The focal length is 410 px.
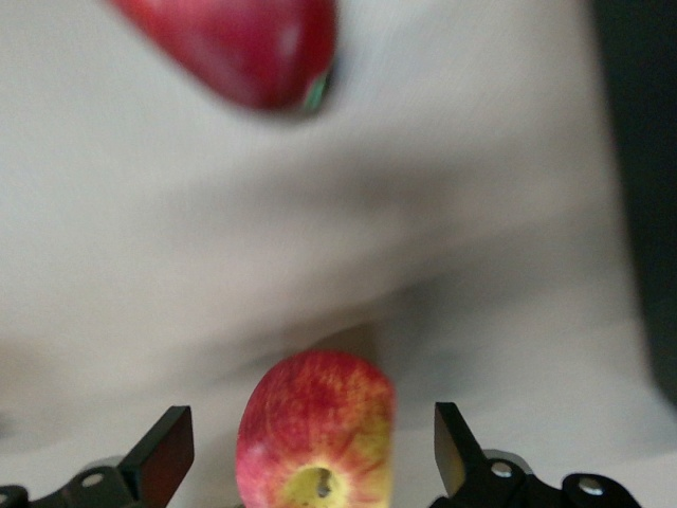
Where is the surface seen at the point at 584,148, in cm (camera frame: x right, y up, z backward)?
(10.1, 4.6, -17.0)

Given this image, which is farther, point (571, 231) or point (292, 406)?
point (571, 231)

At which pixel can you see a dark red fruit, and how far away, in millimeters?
(234, 48), 114 millimeters

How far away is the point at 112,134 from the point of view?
16.9 cm

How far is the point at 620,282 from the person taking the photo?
190 millimetres

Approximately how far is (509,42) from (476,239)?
0.080 meters

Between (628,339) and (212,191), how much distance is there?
0.211m

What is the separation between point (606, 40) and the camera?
15.4 cm

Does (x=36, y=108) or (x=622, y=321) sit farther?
(x=622, y=321)

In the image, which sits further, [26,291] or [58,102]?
[26,291]

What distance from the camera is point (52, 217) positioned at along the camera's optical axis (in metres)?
0.182

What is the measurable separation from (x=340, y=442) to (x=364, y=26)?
0.155 m

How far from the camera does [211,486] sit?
23.8 centimetres

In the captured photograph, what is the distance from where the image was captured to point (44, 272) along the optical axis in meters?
0.191

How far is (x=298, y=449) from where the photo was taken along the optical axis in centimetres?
14.8

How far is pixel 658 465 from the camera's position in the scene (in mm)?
229

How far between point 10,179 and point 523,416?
0.272 m

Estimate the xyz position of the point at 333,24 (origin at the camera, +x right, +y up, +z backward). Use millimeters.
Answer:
(-2, 72, -125)
